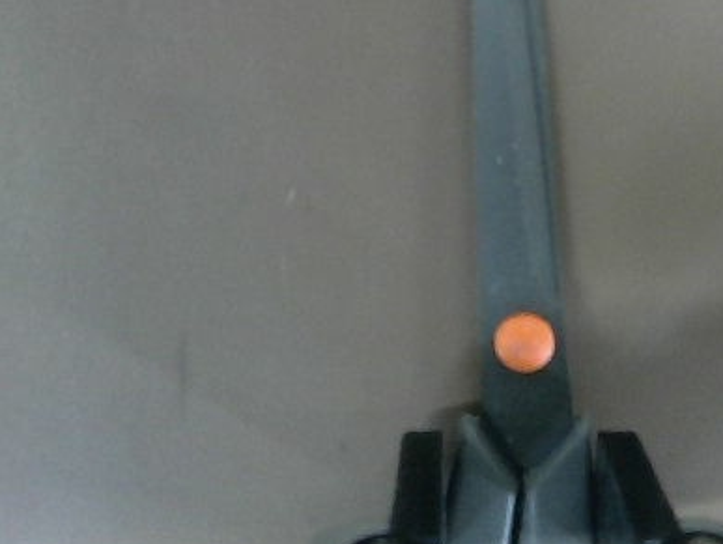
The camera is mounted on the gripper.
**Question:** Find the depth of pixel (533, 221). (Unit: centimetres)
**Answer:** It's roughly 13.9 centimetres from the lens.

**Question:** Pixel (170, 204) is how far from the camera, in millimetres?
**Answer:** Estimated at 147 millimetres.

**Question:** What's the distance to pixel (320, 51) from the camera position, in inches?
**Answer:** It's 5.5 inches away.

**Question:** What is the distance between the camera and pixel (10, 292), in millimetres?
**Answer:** 154 millimetres, roughly.

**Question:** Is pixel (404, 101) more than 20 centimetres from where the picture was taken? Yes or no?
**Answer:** no

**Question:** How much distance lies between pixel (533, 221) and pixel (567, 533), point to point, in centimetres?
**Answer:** That's roughly 5.3 centimetres.

